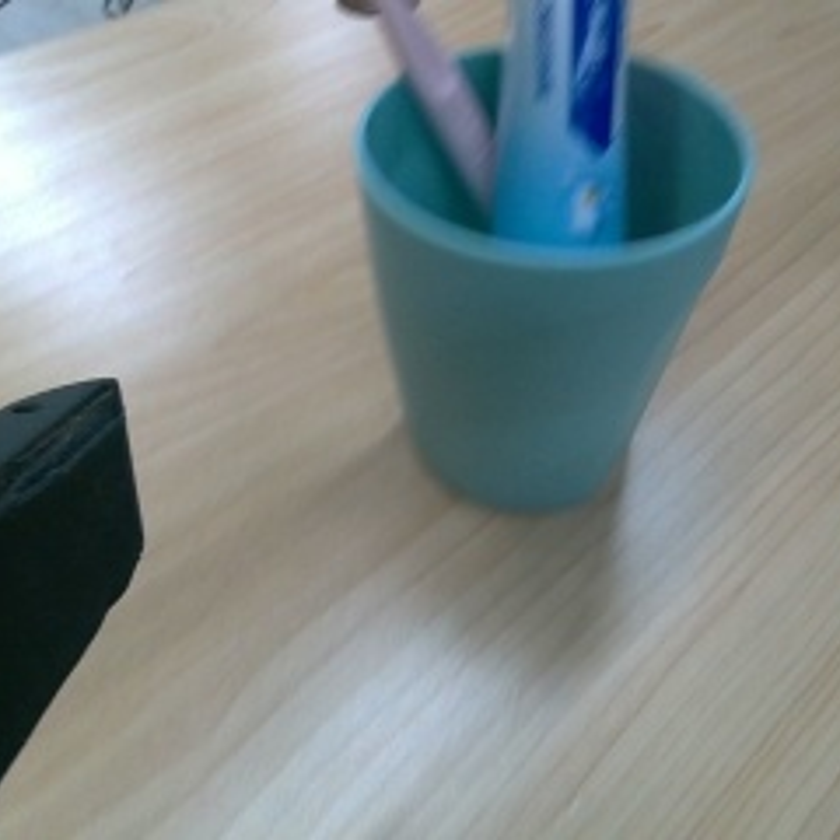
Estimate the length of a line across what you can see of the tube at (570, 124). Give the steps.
True span ~ 2.8 cm
Endpoints: (498, 124), (624, 124)
Span in the image = 624 - 498 = 126 px
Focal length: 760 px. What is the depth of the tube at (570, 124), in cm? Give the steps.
Distance = focal length * true span / span in the image = 760 * 2.8 / 126 = 16.9 cm
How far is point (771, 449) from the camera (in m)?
0.237
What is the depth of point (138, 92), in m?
0.372
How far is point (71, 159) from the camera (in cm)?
33.5
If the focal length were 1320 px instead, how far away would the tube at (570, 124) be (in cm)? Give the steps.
Distance = focal length * true span / span in the image = 1320 * 2.8 / 126 = 29.3 cm
